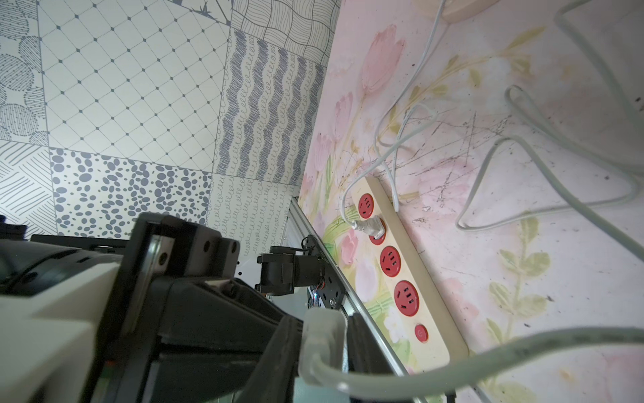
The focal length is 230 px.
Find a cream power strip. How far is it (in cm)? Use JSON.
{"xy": [439, 347], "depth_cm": 22.8}
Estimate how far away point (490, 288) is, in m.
0.22
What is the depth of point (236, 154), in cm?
66.5
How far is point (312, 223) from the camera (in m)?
0.61
